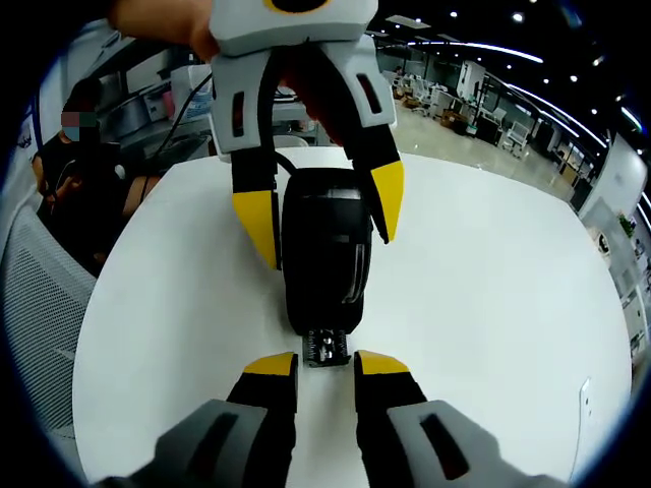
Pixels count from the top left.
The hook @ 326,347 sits 12 centimeters from the camera.
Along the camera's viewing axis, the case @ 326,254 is 10 centimeters out.
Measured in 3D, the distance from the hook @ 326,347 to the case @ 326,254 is 6 centimeters.
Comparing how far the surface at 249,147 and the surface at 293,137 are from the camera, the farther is the surface at 293,137.
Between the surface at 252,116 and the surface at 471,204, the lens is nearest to the surface at 252,116.
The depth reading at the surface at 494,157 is 266 centimeters.
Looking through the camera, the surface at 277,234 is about 12 centimeters away.
